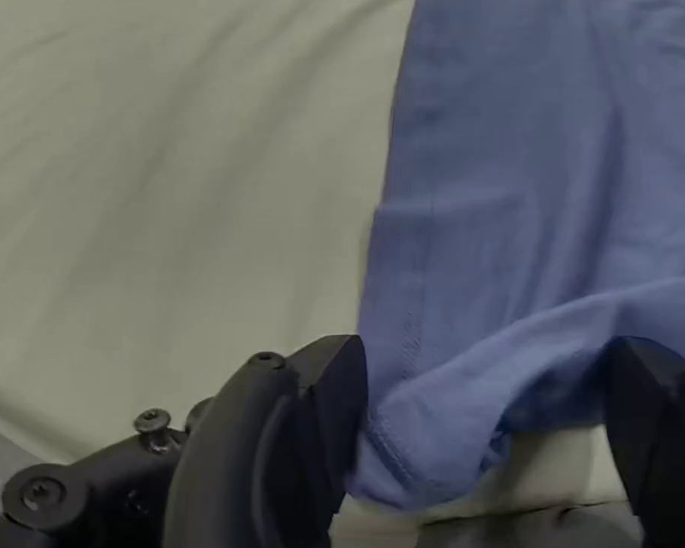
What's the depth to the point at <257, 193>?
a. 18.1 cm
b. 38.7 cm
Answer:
a
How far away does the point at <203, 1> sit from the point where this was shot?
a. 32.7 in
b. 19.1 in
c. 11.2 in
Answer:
c
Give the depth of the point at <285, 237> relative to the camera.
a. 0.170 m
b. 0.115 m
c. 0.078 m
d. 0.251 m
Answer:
a
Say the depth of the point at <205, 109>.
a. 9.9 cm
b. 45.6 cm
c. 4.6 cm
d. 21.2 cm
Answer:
d
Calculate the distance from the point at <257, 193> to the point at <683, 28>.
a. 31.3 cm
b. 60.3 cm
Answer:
a
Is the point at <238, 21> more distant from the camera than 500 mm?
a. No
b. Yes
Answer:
a
